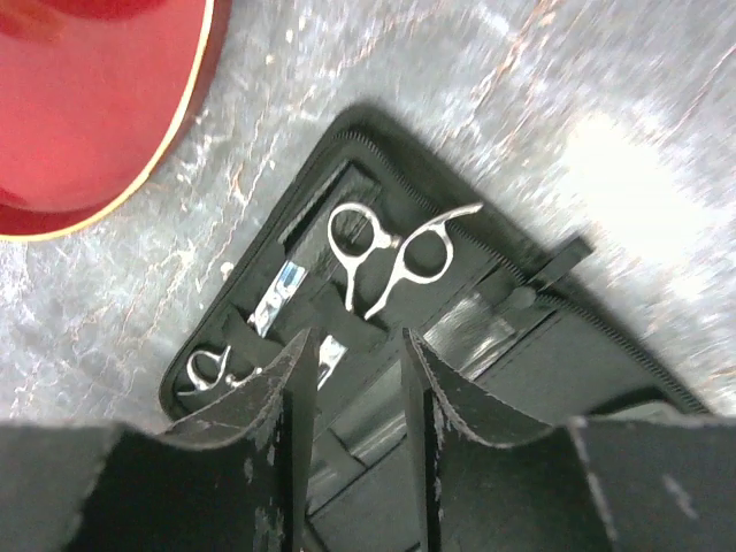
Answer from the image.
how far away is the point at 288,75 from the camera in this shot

Its depth is about 0.196 m.

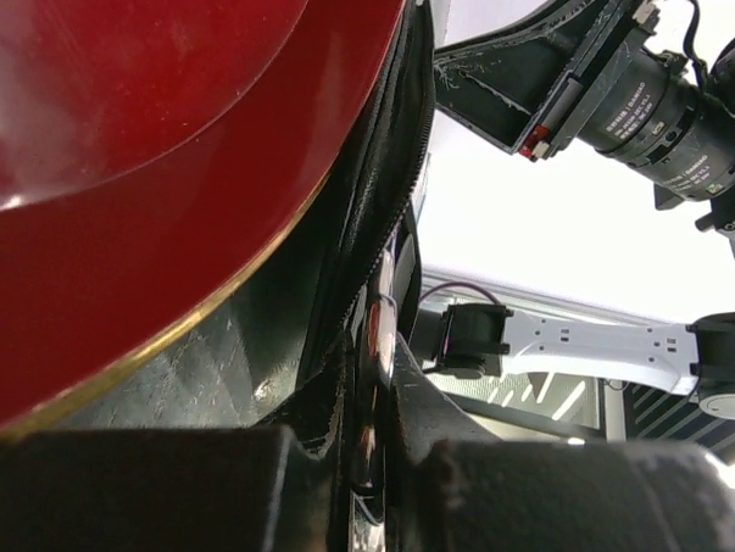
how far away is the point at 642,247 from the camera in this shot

Its depth is about 0.766 m.

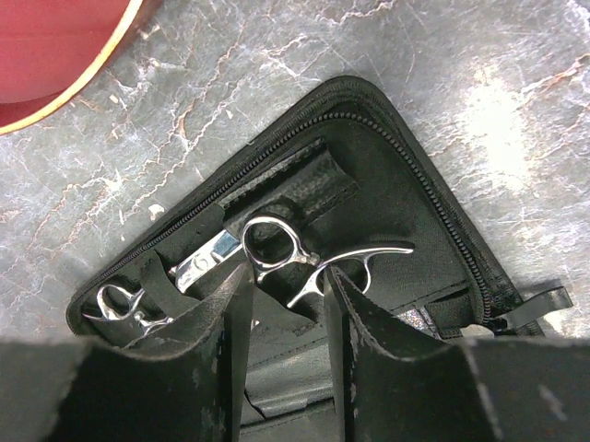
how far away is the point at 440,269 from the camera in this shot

Its depth is about 0.138 m.

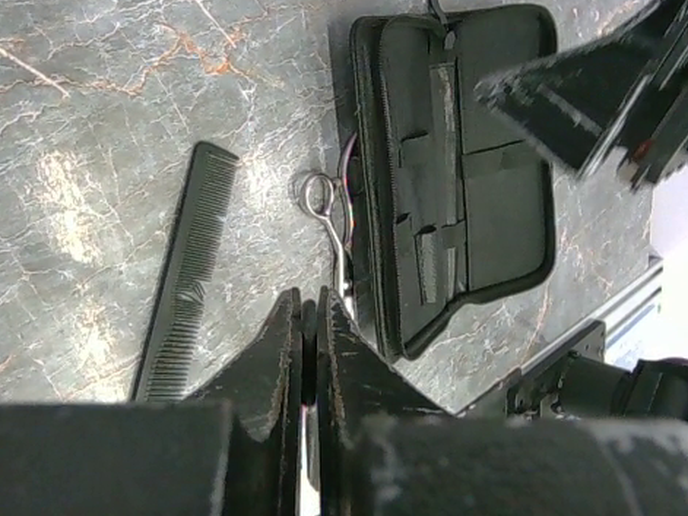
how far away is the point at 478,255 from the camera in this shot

Its depth is about 0.453 m.

